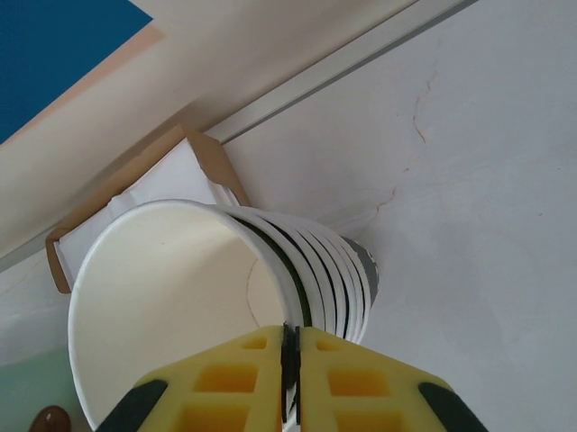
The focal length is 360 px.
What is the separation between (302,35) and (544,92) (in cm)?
18.7

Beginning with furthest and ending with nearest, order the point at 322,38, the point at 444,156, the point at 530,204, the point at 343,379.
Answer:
the point at 322,38
the point at 444,156
the point at 530,204
the point at 343,379

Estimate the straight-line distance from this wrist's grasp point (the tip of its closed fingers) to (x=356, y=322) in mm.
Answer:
79

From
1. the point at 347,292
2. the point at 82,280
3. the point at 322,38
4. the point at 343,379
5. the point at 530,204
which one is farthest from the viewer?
the point at 322,38

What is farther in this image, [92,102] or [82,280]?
[92,102]

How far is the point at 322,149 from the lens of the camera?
31.1 centimetres

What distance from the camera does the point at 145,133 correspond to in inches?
13.71

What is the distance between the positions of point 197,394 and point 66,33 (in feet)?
0.81

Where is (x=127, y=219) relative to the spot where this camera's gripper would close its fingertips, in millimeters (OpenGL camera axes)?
(-55, 33, -24)

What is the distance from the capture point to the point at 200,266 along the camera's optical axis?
0.16 metres

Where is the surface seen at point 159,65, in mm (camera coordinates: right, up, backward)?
(-98, 116, -270)

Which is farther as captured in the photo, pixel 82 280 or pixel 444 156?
pixel 444 156

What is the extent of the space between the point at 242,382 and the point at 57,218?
486 mm

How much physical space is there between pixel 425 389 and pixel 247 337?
3.9cm

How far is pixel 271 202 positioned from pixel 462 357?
7.75 inches

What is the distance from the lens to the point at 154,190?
333 mm

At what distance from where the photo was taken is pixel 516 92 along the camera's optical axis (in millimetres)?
254

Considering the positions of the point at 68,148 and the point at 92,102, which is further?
the point at 68,148

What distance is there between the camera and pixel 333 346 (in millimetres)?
79

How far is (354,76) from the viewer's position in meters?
0.30

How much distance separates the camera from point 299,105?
0.32 metres

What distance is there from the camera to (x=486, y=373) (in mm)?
251

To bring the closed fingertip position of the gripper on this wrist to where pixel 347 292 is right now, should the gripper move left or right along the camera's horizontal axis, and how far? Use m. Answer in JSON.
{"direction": "right", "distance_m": 0.025}

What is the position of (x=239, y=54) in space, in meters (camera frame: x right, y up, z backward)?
(-0.039, 0.133, -0.289)

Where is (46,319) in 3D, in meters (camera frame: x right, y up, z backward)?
(-0.310, -0.134, -0.452)

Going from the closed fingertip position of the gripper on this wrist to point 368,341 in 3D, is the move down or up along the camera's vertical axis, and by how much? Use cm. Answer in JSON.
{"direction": "down", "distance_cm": 6.8}

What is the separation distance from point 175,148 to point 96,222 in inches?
4.63
